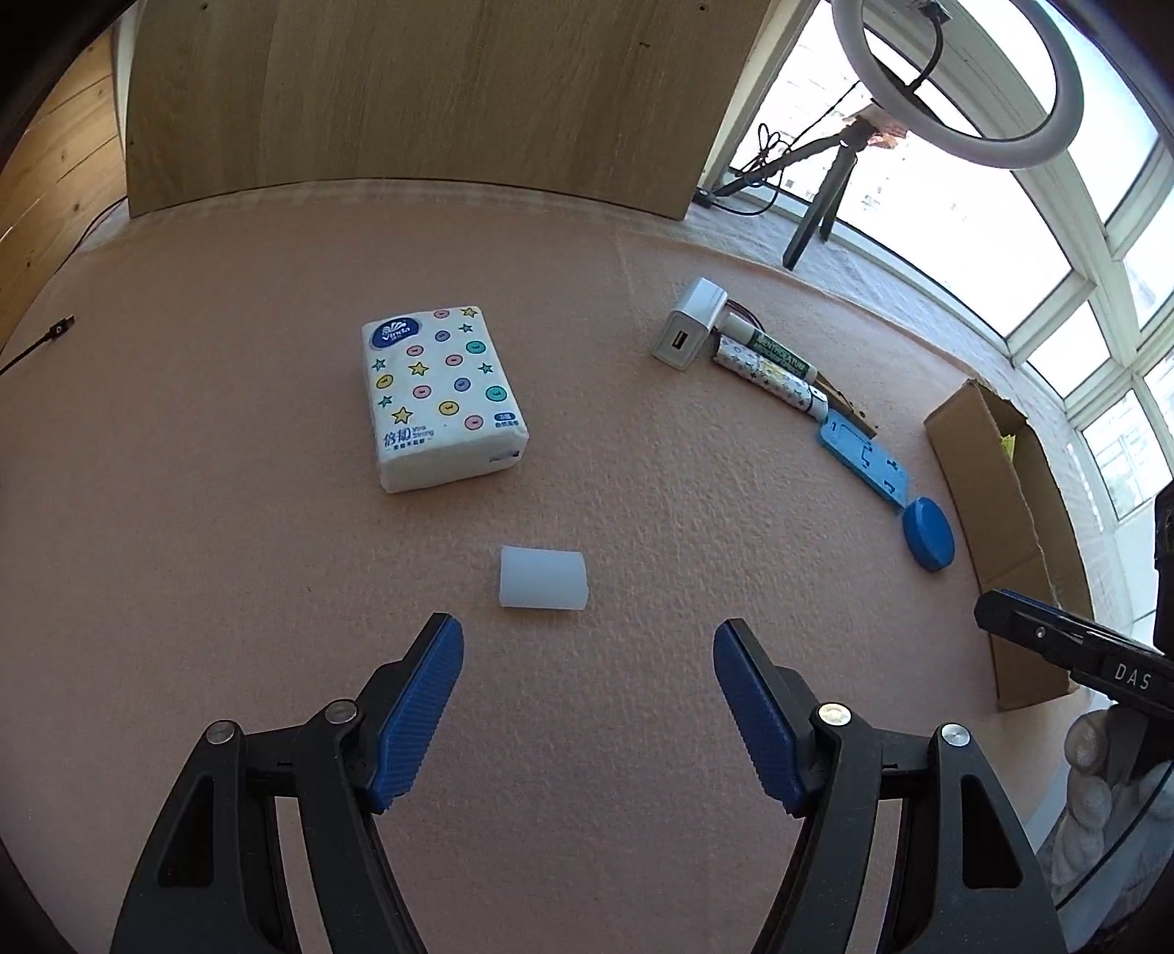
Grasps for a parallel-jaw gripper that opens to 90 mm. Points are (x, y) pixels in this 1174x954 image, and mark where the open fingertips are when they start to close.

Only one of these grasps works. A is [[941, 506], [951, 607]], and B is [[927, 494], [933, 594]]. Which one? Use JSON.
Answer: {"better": "B", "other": "slips"}

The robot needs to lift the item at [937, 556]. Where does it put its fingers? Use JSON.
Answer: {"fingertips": [[903, 489], [945, 584]]}

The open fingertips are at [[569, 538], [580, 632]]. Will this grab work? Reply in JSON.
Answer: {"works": true}

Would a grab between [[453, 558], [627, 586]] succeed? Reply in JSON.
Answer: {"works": true}

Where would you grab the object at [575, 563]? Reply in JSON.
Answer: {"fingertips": [[541, 639], [542, 528]]}

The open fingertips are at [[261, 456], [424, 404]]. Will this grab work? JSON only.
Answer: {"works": false, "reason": "finger_hits_object"}

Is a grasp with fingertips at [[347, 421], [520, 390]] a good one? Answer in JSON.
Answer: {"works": true}

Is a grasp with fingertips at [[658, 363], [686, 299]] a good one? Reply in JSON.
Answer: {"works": true}

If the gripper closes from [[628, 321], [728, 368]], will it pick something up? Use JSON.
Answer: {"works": true}

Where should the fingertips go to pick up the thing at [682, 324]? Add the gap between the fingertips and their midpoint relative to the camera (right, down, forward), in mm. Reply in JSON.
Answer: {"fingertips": [[651, 314], [718, 353]], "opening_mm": 45, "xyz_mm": [55, -96, 244]}

